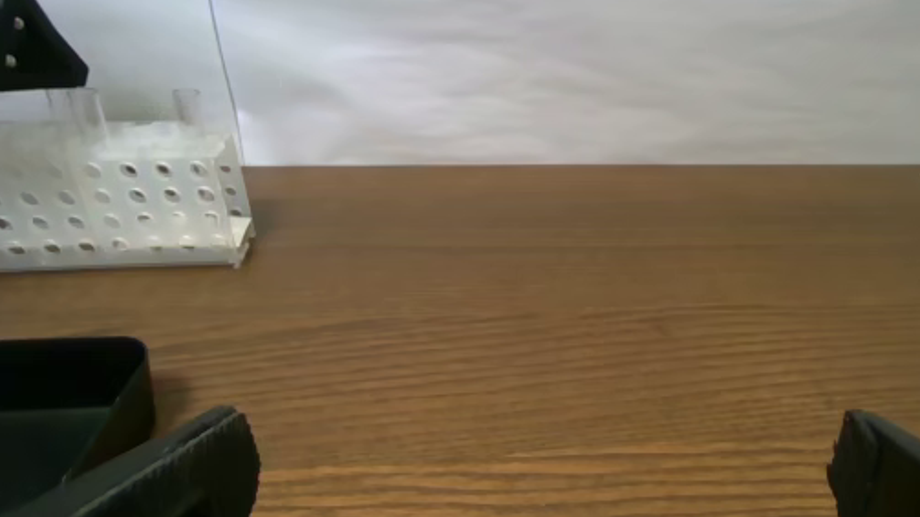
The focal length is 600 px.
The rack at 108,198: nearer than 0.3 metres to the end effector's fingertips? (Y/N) N
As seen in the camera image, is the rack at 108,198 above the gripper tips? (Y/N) Y
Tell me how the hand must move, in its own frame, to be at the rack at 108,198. left 0.300 metres / down 0.079 metres / forward 0.297 metres
